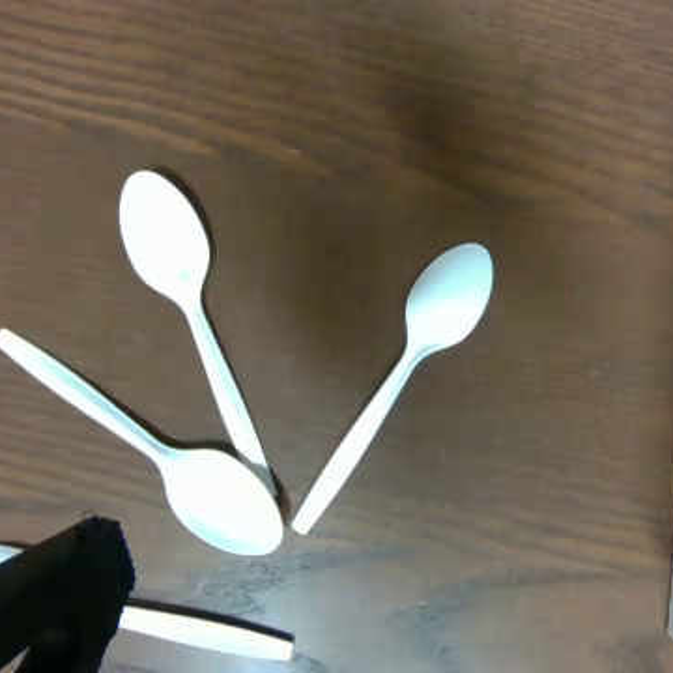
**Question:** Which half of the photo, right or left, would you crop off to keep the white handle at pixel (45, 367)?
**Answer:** right

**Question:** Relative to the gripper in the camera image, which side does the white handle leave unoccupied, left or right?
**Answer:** right

